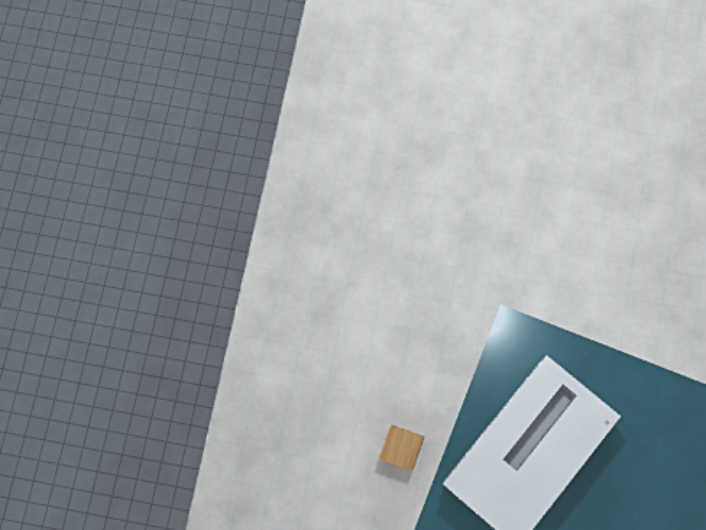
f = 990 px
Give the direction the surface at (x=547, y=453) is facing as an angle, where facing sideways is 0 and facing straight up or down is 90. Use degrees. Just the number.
90
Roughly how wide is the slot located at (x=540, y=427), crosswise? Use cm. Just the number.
2
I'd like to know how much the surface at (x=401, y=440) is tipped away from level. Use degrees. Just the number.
0
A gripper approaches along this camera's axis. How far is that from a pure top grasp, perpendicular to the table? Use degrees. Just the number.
11
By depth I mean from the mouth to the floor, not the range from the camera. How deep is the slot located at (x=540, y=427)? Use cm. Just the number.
4
